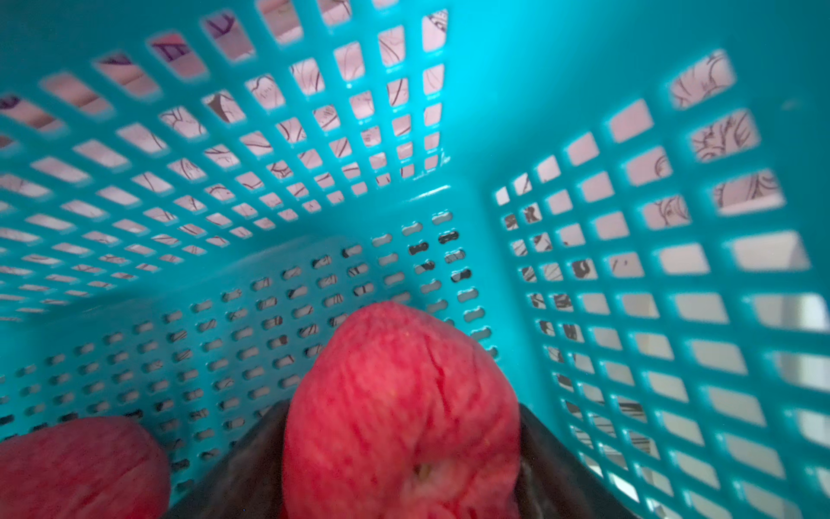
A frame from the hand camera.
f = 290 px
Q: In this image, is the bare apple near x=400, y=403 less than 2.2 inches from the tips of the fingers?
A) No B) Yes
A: B
